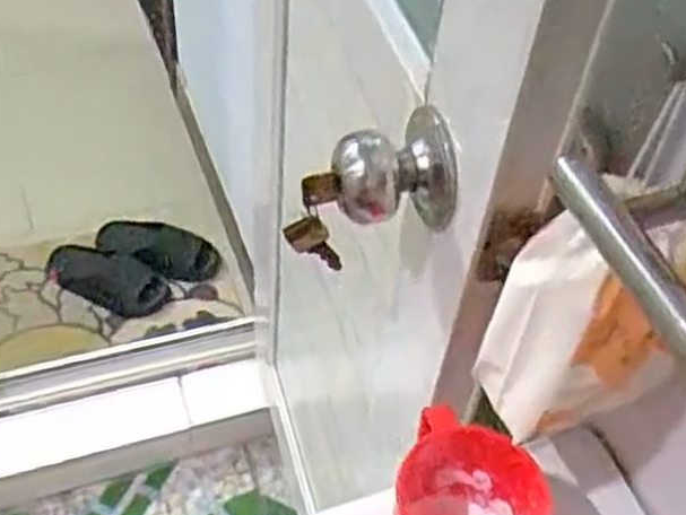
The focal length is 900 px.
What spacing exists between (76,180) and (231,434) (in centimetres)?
61.2

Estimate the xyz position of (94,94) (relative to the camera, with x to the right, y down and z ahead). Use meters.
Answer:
(-0.442, -0.290, 1.580)

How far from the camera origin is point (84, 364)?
1365 mm

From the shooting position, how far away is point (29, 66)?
1.536 metres

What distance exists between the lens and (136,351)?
1.395 m

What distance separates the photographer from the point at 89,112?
1.589 m

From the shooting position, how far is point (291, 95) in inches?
56.16

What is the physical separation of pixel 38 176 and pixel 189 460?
64.8cm

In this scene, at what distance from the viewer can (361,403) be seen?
53.76 inches

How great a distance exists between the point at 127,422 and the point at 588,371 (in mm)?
1013

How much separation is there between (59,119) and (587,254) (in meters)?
1.349

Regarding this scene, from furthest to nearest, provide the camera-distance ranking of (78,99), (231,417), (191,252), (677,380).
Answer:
(191,252), (78,99), (231,417), (677,380)

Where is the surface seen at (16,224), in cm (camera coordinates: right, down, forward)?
(-63.2, -6.5, 171.0)

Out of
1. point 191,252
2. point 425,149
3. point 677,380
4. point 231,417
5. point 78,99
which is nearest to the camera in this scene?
point 677,380

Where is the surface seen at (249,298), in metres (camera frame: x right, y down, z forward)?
(-0.179, 0.079, 1.703)

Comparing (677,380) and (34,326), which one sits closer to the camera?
(677,380)

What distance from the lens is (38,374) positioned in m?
1.340

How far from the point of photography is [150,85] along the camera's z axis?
1.587 metres

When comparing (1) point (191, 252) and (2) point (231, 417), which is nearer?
(2) point (231, 417)

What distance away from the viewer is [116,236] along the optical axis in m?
1.724

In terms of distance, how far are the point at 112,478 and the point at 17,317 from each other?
0.428 metres

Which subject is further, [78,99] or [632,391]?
[78,99]
